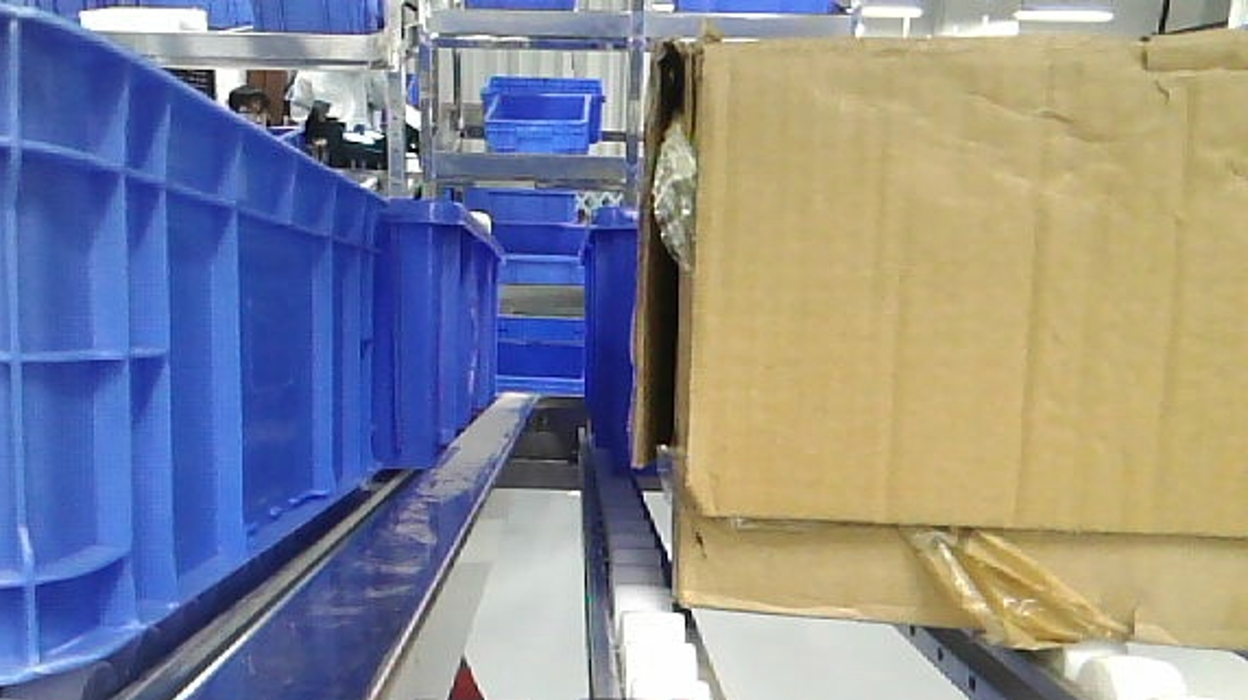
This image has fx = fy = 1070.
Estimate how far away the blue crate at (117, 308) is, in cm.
28.3
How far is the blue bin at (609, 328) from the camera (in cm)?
70.8
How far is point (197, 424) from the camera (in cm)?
36.3
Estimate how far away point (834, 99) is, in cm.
34.8
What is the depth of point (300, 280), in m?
0.477
